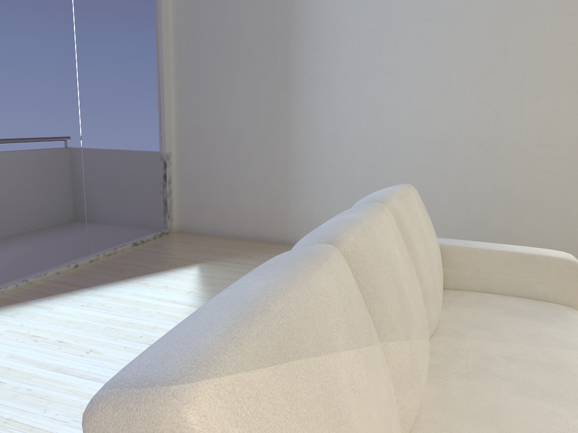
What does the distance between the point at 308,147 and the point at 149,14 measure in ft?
5.81

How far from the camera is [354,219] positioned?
49.6 inches

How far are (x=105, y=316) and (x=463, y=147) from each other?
9.13ft

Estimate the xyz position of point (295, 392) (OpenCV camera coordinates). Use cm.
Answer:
(1, 23, 64)

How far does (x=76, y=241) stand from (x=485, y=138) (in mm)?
3135

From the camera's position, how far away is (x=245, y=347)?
1.98ft

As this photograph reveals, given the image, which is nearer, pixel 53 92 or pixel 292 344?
pixel 292 344

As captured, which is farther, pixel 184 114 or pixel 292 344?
pixel 184 114

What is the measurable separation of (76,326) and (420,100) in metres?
2.88

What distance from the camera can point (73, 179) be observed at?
3.61 m

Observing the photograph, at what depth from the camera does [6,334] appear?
100 inches

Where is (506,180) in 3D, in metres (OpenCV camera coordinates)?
(1.63, -0.27, 3.76)

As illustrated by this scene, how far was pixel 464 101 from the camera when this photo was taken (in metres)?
3.76

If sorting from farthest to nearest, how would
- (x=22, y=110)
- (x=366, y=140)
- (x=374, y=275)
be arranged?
(x=366, y=140) > (x=22, y=110) > (x=374, y=275)

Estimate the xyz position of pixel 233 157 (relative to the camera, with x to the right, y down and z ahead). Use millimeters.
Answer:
(-496, -532, 4516)

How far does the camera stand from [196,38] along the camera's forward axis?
444 cm

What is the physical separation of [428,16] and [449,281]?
7.75 feet

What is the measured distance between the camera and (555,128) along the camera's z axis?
3.58m

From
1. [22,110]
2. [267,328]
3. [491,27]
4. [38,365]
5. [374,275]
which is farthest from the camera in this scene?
[491,27]

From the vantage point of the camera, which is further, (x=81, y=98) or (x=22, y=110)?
(x=81, y=98)

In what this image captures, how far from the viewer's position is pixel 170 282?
134 inches

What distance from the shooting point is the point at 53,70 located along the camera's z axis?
3.37 meters

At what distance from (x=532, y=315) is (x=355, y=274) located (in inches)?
45.3
